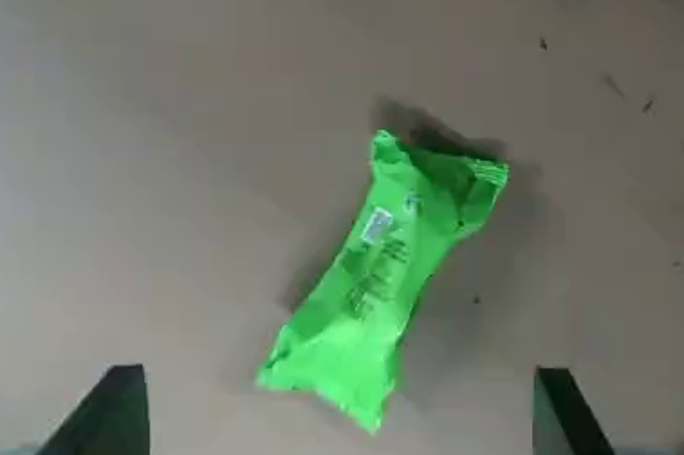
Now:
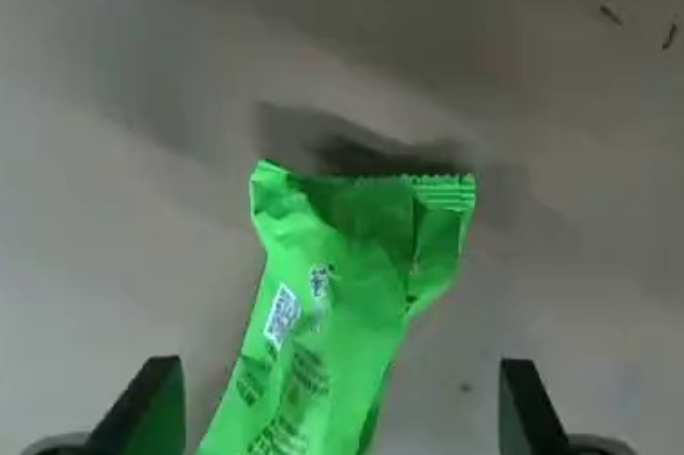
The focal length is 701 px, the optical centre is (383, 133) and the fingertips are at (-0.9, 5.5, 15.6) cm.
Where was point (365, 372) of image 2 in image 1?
[429, 257]
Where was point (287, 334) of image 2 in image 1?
[381, 234]
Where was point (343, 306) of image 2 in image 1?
[423, 217]
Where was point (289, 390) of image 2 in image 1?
[380, 260]
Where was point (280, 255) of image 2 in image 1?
[386, 183]
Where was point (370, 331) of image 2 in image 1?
[436, 234]
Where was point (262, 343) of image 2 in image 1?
[359, 242]
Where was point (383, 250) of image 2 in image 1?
[449, 193]
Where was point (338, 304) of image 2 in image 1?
[420, 215]
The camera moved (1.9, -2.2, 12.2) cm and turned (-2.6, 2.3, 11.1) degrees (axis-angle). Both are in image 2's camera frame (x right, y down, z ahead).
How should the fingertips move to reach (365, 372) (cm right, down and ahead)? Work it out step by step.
Match in image 1: (429, 257)
Lens distortion: small
Without the rotation = (429, 257) rotated by (2.6, -2.3, -11.1) degrees = (420, 216)
Parallax in y = 216 - 372 = -156 px
Pixels from centre = 216 - 133 = 83 px
Depth = (focal length × move down - pixels from centre × move ahead) / parallax = (701 × (-2.2) - 83 × 12.2) / (-156) = (-1542.2 - 1012.6) / (-156) = -2554.8 / (-156) = 16.4 cm
Right of the camera = (x - centre x) × depth / focal length = (365 - 383) × 16.4 / 701 = -0.4 cm
Down from the camera = (y - centre y) × depth / focal length = (372 - 133) × 16.4 / 701 = 5.6 cm
From the fingertips = (right, down, depth) - fingertips = (-0.4, 5.6, 16.4) - (-0.9, 5.5, 15.6) = (0.5, 0.1, 0.8) cm
Between the fingers? maybe
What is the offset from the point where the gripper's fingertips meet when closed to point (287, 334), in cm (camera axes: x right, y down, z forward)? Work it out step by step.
Match in image 1: (381, 234)
Lens distortion: small
Without the rotation = (381, 234) rotated by (2.6, -2.3, -11.1) degrees = (369, 203)
Parallax in y = 203 - 334 = -131 px
Pixels from centre = 203 - 133 = 70 px
Depth = (focal length × move down - pixels from centre × move ahead) / parallax = (701 × (-2.2) - 70 × 12.2) / (-131) = (-1542.2 - 854) / (-131) = -2396.2 / (-131) = 18.3 cm
Right of the camera = (x - centre x) × depth / focal length = (287 - 383) × 18.3 / 701 = -2.5 cm
Down from the camera = (y - centre y) × depth / focal length = (334 - 133) × 18.3 / 701 = 5.2 cm
From the fingertips = (right, down, depth) - fingertips = (-2.5, 5.2, 18.3) - (-0.9, 5.5, 15.6) = (-1.6, -0.3, 2.7) cm
Between the fingers? no
